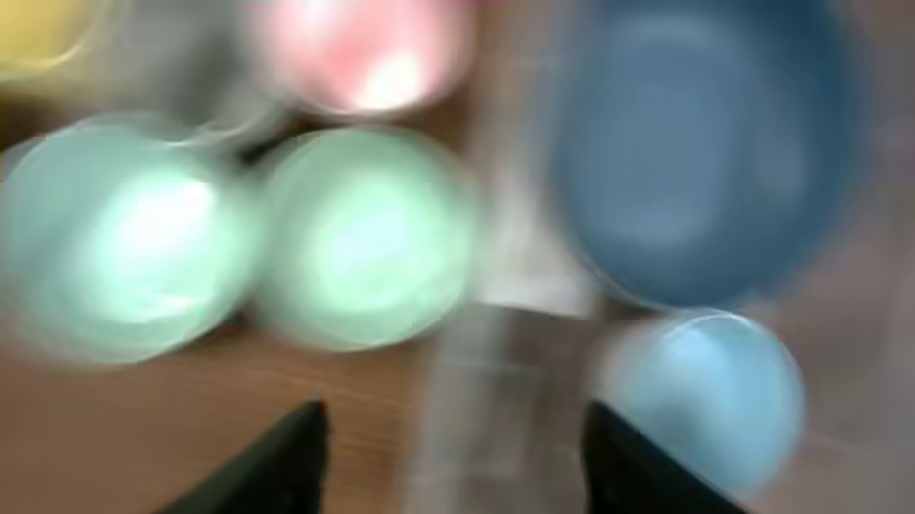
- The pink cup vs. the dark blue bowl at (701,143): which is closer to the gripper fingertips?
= pink cup
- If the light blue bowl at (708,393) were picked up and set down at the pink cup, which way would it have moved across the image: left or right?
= left
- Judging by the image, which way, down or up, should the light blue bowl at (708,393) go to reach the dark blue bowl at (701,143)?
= up
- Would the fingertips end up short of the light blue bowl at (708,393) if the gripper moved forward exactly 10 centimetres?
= yes
